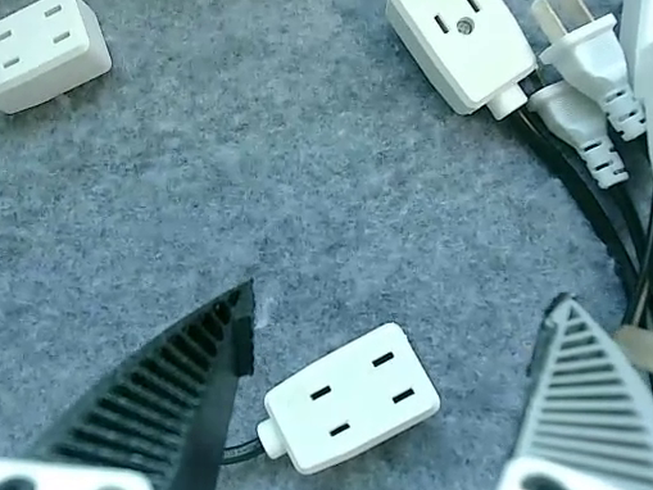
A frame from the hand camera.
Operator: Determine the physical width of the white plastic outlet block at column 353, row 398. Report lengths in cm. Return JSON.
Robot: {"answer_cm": 2.9}
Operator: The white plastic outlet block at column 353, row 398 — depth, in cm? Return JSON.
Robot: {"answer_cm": 17.2}
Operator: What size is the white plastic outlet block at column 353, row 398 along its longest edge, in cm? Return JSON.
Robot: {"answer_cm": 5.4}
